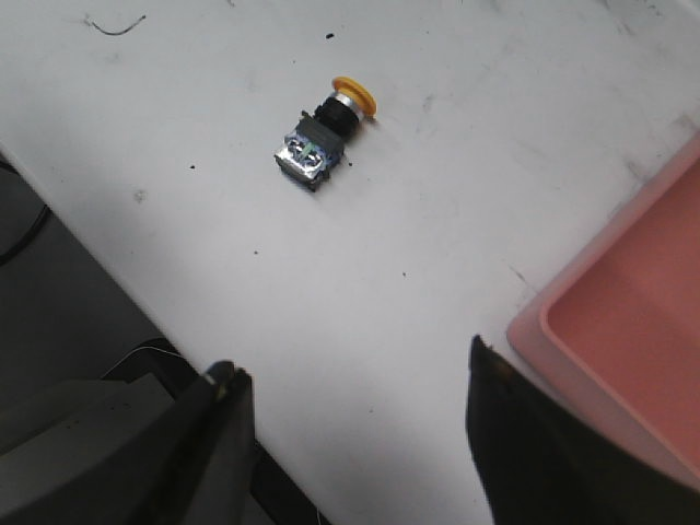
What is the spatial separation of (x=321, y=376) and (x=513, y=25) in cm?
30.7

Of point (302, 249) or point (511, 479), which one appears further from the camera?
point (302, 249)

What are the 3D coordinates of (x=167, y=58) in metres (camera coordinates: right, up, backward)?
(-0.137, 0.147, -0.417)

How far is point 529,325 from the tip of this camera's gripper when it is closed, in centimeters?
21.0

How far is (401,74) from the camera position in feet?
1.369

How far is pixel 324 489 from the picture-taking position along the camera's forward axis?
0.350m

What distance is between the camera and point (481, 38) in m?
0.423

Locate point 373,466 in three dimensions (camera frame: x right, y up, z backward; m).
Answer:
(0.017, -0.141, -0.353)

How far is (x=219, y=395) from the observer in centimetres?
9.5

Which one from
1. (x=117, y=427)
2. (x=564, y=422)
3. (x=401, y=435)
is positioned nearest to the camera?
(x=564, y=422)

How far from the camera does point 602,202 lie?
1.290ft

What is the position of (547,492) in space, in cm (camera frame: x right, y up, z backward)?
(2.7, -3.3, -7.3)

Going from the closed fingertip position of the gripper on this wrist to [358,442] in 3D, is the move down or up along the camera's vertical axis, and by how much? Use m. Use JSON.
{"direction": "down", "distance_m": 0.095}

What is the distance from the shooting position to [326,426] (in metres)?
0.359

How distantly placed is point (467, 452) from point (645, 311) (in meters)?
0.155

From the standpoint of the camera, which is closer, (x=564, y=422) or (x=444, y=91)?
(x=564, y=422)

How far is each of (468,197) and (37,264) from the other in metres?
1.046

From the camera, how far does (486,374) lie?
0.101 meters

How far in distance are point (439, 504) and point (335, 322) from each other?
5.29 inches

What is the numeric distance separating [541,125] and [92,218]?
33.8 cm

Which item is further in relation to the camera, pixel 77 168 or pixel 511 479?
pixel 77 168

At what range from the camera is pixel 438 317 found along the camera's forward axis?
0.375m

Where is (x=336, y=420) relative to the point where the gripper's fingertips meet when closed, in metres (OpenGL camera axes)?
(-0.010, -0.082, -0.243)

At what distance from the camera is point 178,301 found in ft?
1.237

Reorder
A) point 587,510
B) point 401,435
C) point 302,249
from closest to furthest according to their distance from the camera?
1. point 587,510
2. point 401,435
3. point 302,249

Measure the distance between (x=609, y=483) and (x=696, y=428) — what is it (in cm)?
35.5

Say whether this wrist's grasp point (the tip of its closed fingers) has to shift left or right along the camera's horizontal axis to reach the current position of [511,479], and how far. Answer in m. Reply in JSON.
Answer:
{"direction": "right", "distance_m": 0.024}
